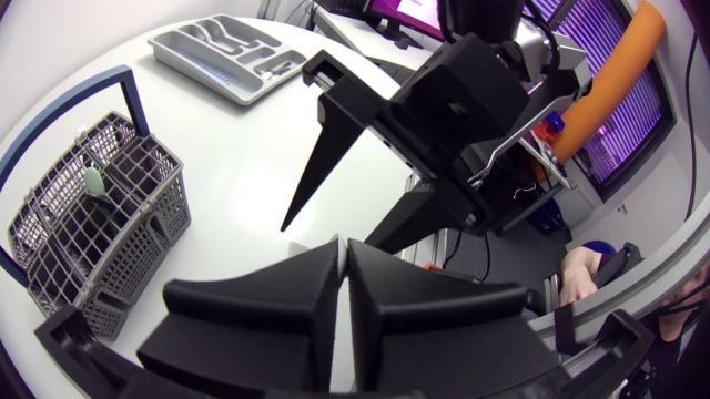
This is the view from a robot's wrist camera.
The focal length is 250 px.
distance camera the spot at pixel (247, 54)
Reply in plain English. The camera sees the spot at pixel (247, 54) at a depth of 51.1 centimeters.
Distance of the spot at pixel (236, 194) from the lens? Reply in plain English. Along the camera's viewing axis, the spot at pixel (236, 194) is 34.7 centimeters out.
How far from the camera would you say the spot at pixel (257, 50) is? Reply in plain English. Relative to the camera, the spot at pixel (257, 50) sits at a depth of 54.1 centimeters.
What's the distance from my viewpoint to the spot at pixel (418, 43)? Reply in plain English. The spot at pixel (418, 43) sits 141.1 centimeters from the camera.
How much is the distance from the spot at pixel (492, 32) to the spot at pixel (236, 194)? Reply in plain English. distance from the spot at pixel (492, 32) to the spot at pixel (236, 194) is roughly 35.8 centimeters
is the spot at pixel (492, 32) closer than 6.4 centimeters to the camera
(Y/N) N
